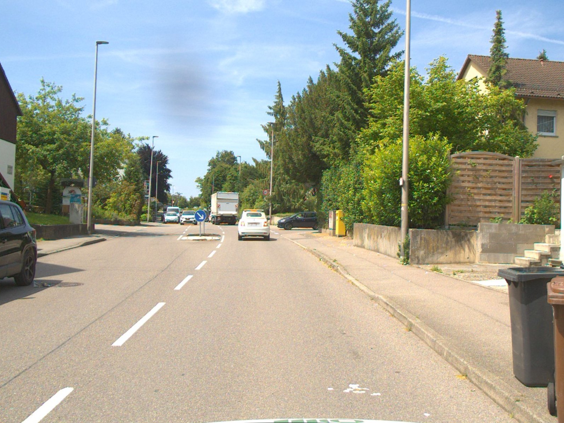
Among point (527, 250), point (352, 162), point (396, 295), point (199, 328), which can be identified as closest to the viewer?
point (199, 328)

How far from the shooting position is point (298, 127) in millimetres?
33820

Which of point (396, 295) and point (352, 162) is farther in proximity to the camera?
point (352, 162)

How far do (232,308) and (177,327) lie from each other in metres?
1.44

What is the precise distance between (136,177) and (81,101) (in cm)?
2357

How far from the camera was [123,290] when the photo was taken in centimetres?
1063

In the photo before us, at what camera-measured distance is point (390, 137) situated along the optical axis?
2043 cm

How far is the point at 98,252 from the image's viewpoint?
65.6 feet

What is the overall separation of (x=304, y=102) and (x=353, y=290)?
24.4 m

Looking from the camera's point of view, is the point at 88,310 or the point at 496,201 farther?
the point at 496,201

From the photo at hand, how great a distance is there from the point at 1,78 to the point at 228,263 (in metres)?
18.5

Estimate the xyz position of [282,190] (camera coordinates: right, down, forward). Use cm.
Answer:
(11, -217, 6165)

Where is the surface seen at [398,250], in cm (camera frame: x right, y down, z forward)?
(332, 104, 1618)

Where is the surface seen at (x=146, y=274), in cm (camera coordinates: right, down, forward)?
(-322, 141, 1355)

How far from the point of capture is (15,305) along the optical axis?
357 inches

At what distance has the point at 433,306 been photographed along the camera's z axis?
8.24m

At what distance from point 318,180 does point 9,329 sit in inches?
1120

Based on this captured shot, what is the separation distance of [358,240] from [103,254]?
9.42 m

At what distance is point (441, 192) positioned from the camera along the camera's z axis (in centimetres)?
1496

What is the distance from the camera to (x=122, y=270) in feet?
47.1

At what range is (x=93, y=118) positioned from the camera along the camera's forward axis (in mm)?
34436

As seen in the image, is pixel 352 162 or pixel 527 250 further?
pixel 352 162

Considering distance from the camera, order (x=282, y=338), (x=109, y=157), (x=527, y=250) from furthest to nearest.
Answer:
1. (x=109, y=157)
2. (x=527, y=250)
3. (x=282, y=338)
